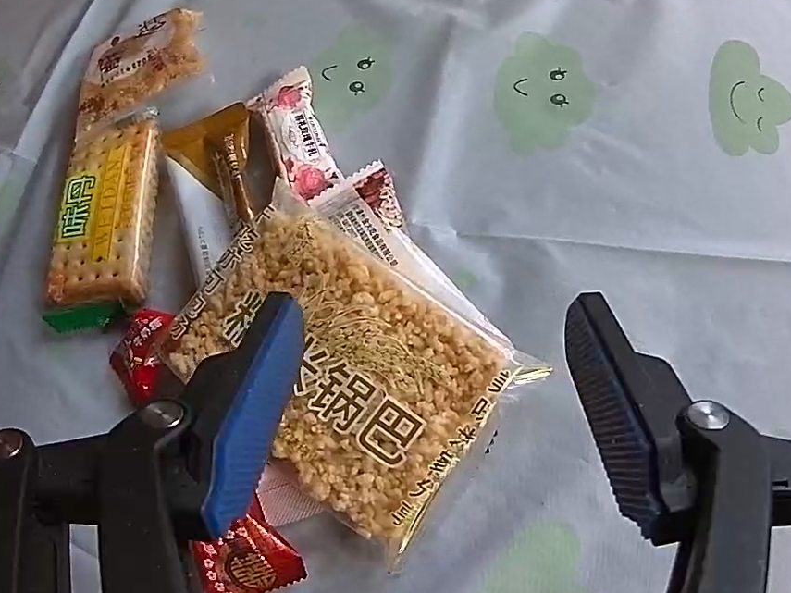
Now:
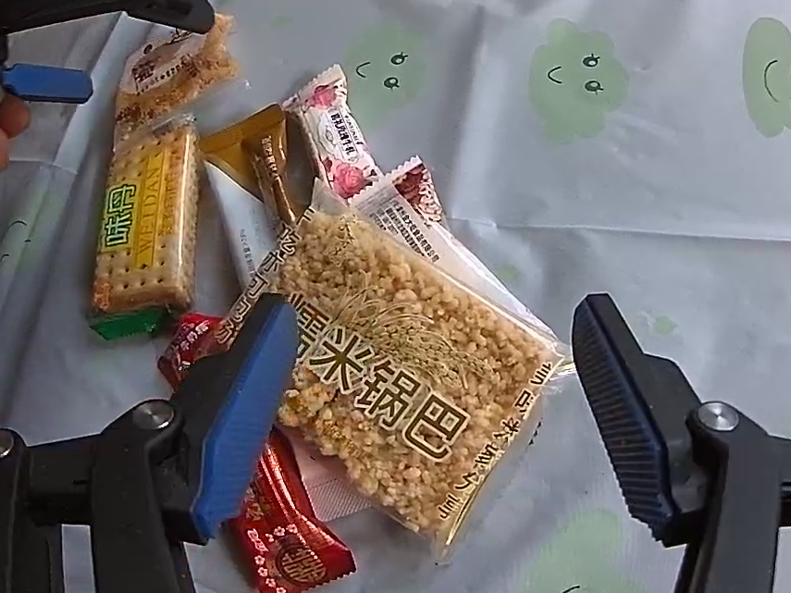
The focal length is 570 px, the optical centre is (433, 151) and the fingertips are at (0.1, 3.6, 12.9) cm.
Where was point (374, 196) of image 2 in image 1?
[334, 198]
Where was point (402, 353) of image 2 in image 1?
[358, 356]
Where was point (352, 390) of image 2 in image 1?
[306, 392]
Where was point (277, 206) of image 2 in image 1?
[236, 204]
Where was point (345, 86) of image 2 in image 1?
[310, 88]
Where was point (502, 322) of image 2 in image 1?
[460, 328]
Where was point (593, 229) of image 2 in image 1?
[554, 241]
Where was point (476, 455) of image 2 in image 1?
[431, 462]
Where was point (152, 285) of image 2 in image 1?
[107, 278]
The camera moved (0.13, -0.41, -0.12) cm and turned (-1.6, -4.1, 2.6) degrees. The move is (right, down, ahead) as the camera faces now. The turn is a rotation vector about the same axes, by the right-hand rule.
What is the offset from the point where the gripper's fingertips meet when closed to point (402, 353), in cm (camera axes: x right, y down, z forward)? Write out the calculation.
Match in image 1: (358, 356)
Lens distortion: too large to triangulate
Depth by eye: about 16.7 cm
Right of the camera: about -0.9 cm
Down from the camera: about 6.2 cm
From the fingertips = (right, down, depth) - fingertips = (-0.9, 6.2, 16.7) - (0.1, 3.6, 12.9) = (-1.0, 2.6, 3.8) cm
If I closed now, would that point be between the fingertips? no
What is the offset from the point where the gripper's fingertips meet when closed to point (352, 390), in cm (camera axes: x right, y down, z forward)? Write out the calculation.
Match in image 1: (306, 392)
Lens distortion: too large to triangulate
Depth by eye: about 16.5 cm
Right of the camera: about -2.5 cm
Down from the camera: about 7.4 cm
From the fingertips = (right, down, depth) - fingertips = (-2.5, 7.4, 16.5) - (0.1, 3.6, 12.9) = (-2.6, 3.8, 3.6) cm
If I closed now, would that point be between the fingertips? no
